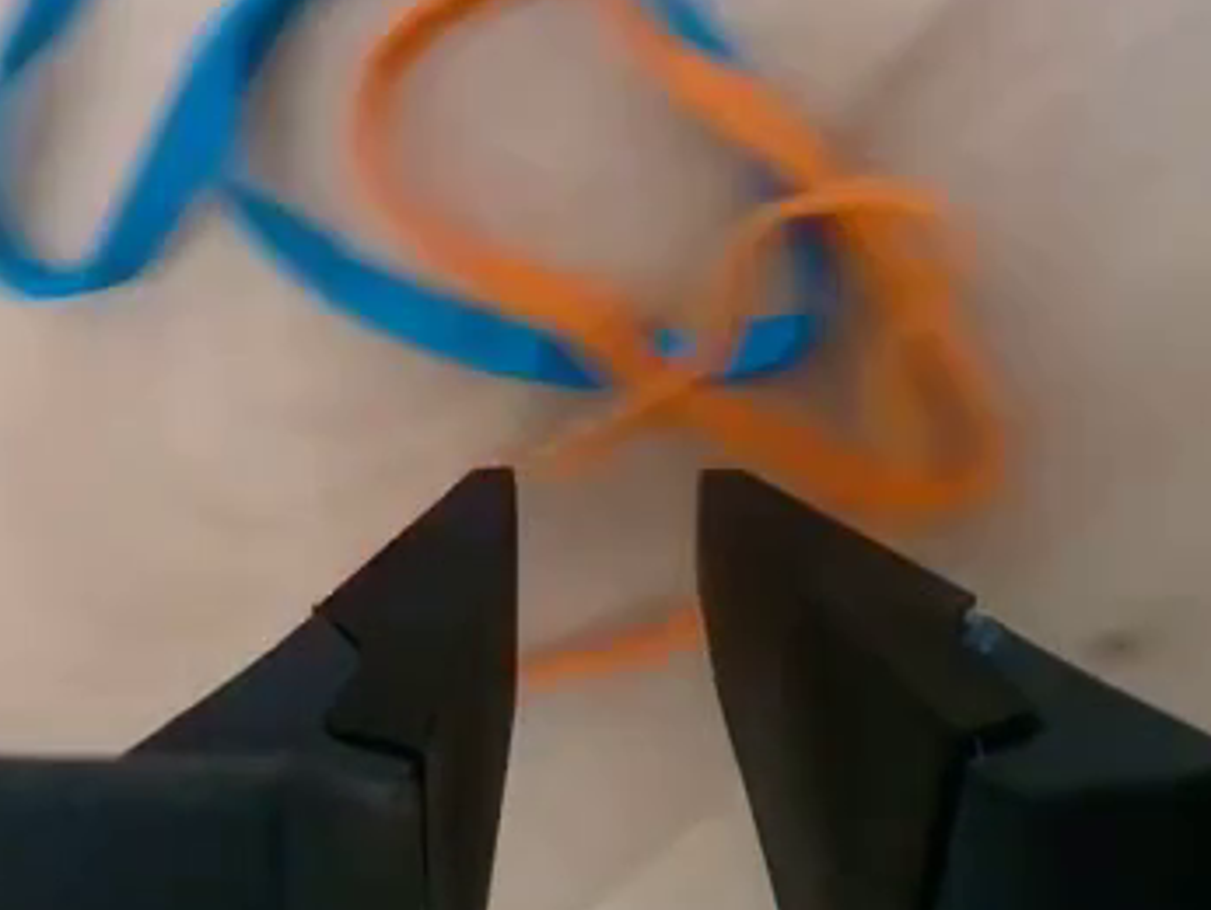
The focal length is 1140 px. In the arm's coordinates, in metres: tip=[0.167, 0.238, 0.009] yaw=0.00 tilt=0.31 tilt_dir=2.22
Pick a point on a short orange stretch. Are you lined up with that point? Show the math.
Short orange stretch: at (901, 470)
Going straight down, the gripper lands at: (625, 508)
Error right in the picture ≈ 0.028 m
Error up in the picture ≈ 0.005 m
Picture right, in the arm's axes = (cos(yaw), sin(yaw)) = (cos(0.00), sin(0.00)) = (1.000, 0.000)
Picture up, in the arm's axes = (-sin(yaw), cos(yaw)) = (0.000, 1.000)
Move = error right · picture right + error up · picture up = 0.028 · (1.000, 0.000) + 0.005 · (0.000, 1.000) = (0.028, 0.005) m
New position = tip + move = (0.167, 0.238) + (0.028, 0.005) = (0.195, 0.243) m
Distance to move = √(0.028² + 0.005²) = 0.028 m
Lined up (within 0.02 m)? 0.028 ≥ 0.02, so no
